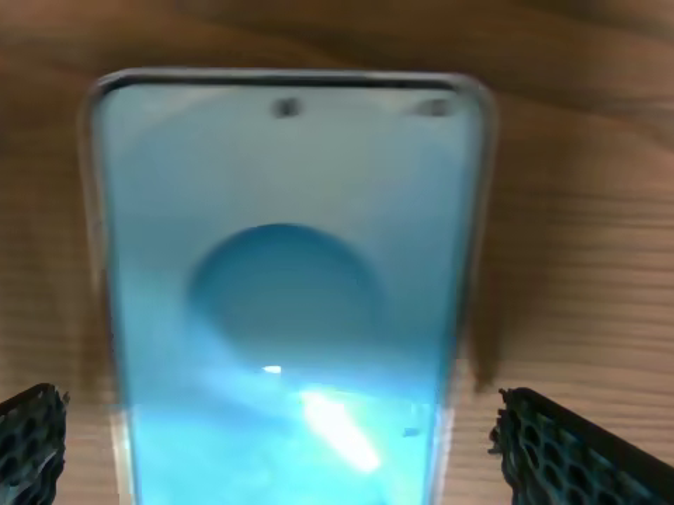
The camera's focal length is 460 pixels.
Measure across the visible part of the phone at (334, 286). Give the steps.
Real size ≈ 7.0 cm
Edges: (107, 286), (466, 286)
Apparent size = 466 - 107 = 359 px
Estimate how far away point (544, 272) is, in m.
0.096
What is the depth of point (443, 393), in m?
0.096
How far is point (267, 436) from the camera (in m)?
0.097
